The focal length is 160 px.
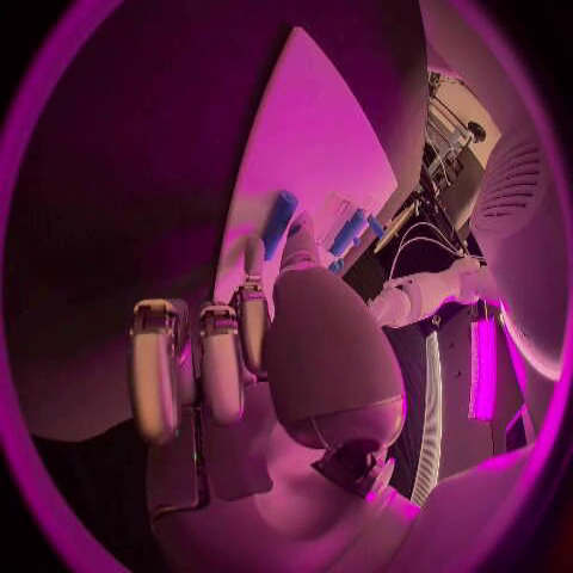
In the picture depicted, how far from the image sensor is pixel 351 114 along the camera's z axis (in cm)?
9.0

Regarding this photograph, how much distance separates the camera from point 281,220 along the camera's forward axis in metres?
0.107

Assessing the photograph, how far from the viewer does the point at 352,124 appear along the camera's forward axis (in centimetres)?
9.9

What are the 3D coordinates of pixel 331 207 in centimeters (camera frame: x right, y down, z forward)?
(5.3, -6.8, 16.1)

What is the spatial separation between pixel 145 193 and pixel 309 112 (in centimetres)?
9.7

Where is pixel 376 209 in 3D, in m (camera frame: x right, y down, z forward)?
(0.207, -0.135, 0.303)

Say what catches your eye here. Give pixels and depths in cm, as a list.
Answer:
- peg [282,222]: 10.8 cm

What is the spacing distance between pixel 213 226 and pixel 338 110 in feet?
0.358

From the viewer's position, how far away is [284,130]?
76 millimetres

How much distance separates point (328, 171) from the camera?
0.125m

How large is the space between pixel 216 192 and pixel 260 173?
28mm

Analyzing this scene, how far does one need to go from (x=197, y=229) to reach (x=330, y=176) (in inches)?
4.58

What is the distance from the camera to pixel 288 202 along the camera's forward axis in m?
0.100

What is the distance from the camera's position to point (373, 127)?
0.372 feet

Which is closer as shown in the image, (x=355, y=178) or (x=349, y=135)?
(x=349, y=135)

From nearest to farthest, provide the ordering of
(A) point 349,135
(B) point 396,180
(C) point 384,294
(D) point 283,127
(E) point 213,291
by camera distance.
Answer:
1. (D) point 283,127
2. (A) point 349,135
3. (E) point 213,291
4. (B) point 396,180
5. (C) point 384,294

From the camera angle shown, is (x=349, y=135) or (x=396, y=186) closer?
(x=349, y=135)

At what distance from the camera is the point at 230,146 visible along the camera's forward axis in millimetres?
68
